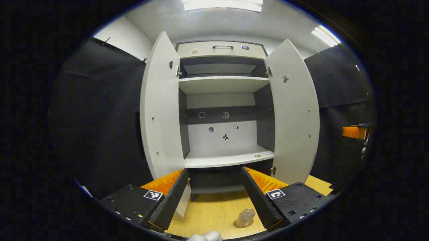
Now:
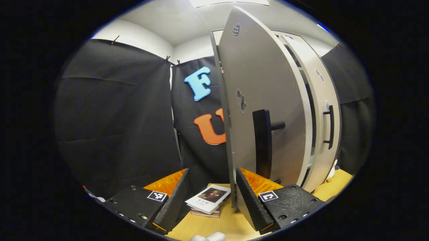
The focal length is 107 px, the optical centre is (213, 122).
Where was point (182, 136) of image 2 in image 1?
hidden
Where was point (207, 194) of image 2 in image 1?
hidden
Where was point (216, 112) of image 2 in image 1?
hidden
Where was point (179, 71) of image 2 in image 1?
hidden
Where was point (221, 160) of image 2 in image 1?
hidden
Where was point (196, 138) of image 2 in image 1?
hidden
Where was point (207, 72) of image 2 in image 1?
hidden
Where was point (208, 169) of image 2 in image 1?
hidden
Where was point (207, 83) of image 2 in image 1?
hidden
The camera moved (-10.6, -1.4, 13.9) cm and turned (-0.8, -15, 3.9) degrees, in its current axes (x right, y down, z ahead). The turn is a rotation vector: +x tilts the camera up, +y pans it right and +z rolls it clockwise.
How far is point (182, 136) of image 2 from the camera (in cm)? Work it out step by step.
In image 1: hidden, so can't triangulate
Estimated depth ~ 95.4 cm
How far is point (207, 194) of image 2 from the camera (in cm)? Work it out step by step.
In image 1: hidden, so can't triangulate
Estimated depth ~ 49.6 cm
